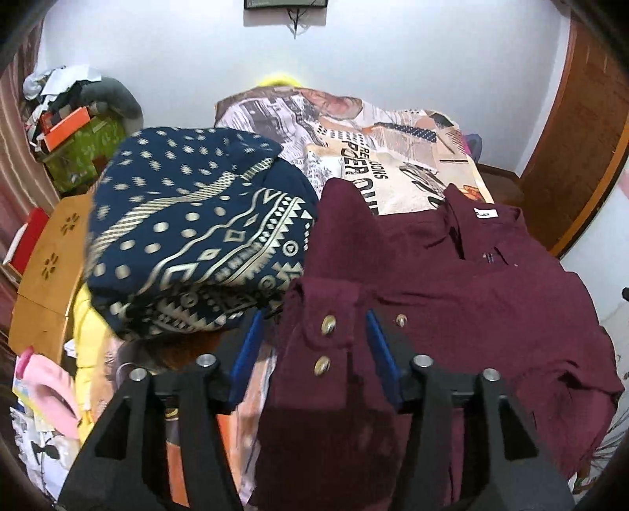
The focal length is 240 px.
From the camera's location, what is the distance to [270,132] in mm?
461

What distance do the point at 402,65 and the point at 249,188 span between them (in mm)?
1388

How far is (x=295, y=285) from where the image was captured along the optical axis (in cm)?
15.3

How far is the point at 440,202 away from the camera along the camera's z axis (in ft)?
1.104

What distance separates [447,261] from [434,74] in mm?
1432

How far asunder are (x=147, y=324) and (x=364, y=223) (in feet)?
0.662

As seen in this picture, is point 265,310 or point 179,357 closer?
point 265,310

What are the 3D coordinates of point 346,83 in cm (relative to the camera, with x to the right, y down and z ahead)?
(17.2, -94.5, 109.6)

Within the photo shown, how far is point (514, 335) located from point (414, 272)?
0.149 m

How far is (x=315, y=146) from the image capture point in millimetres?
451

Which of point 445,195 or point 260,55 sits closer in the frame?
point 445,195

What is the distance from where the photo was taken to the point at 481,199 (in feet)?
1.720

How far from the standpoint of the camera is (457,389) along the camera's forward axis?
0.198 ft

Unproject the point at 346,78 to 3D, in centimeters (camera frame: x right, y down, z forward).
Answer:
(17.1, -96.5, 107.1)

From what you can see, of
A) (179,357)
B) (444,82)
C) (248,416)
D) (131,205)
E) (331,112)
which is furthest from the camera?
(444,82)

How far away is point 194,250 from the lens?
0.447 feet

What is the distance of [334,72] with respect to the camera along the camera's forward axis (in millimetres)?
1039

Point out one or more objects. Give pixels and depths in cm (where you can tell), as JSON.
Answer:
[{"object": "buttoned sleeve cuff", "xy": [320, 342]}, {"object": "folded navy patterned garment", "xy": [197, 240], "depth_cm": 14.2}]
